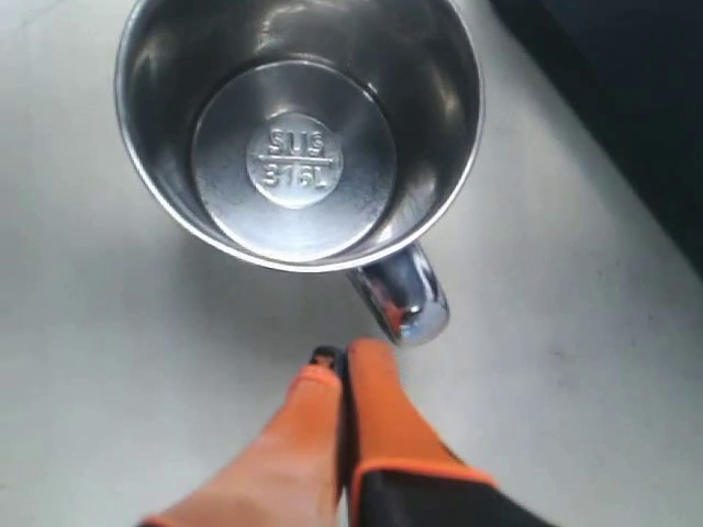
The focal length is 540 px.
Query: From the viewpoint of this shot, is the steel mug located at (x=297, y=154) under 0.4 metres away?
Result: Yes
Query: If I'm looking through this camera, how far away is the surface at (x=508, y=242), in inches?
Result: Looks like 8.1 inches.
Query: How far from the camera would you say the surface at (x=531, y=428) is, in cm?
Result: The surface at (x=531, y=428) sits about 20.1 centimetres away.
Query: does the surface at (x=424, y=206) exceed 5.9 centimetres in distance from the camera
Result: Yes
